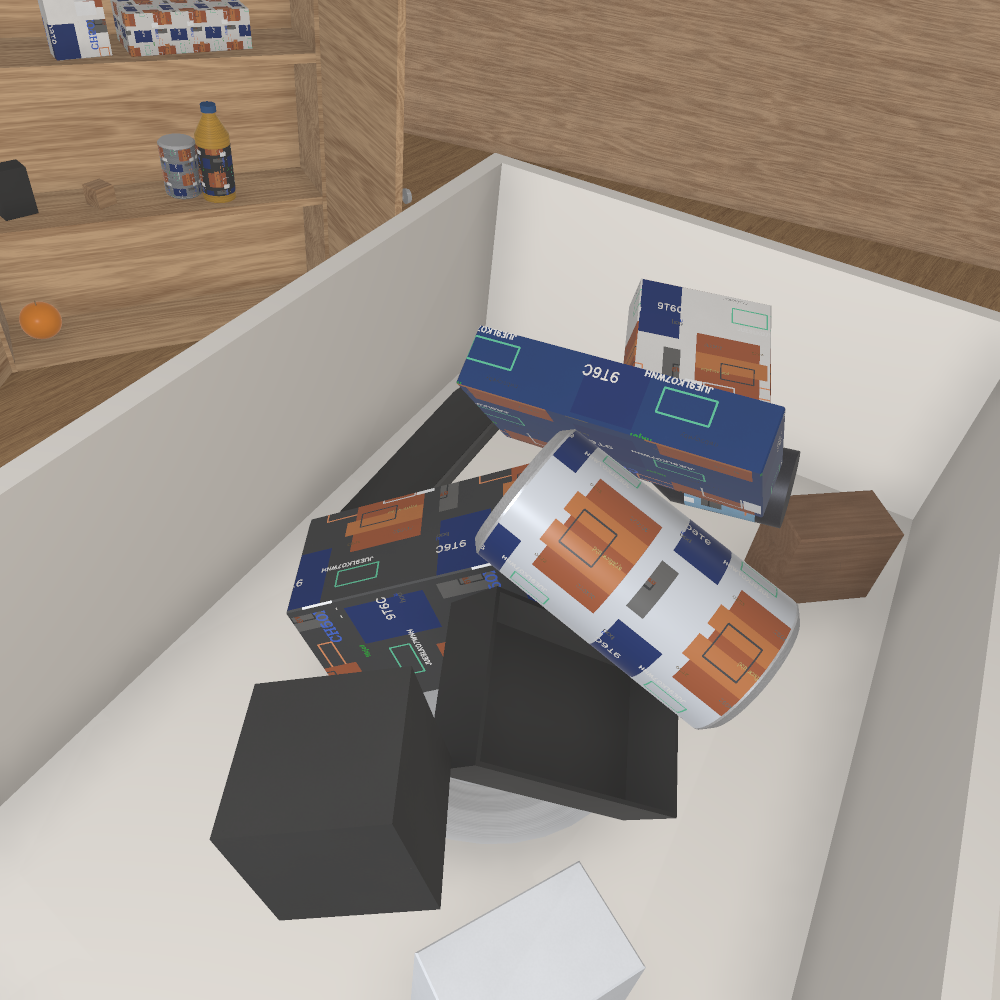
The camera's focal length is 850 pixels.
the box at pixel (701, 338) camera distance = 51.0 centimetres
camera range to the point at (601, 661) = 43.3 centimetres
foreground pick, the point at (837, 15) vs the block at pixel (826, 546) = The block at pixel (826, 546)
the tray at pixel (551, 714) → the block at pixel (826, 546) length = 23.2 centimetres
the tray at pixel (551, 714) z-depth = 40.2 centimetres
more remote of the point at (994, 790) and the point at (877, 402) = The point at (877, 402)
